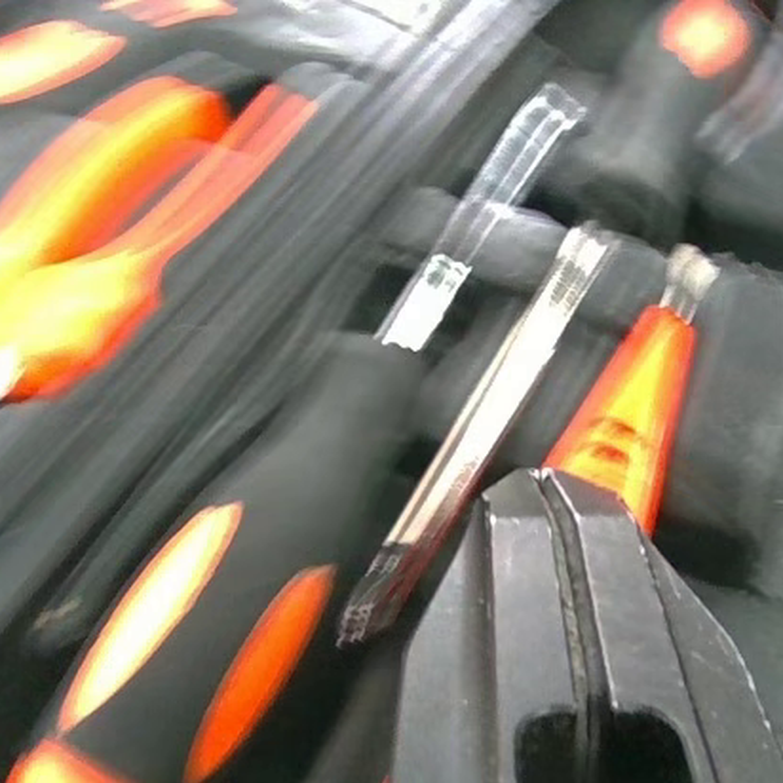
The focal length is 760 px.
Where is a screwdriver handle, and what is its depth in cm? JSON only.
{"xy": [211, 631], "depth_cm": 9.5}
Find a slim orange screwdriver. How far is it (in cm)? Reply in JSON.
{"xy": [618, 438], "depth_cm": 11.6}
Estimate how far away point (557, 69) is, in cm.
19.1
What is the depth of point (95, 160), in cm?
16.3
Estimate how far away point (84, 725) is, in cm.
8.9
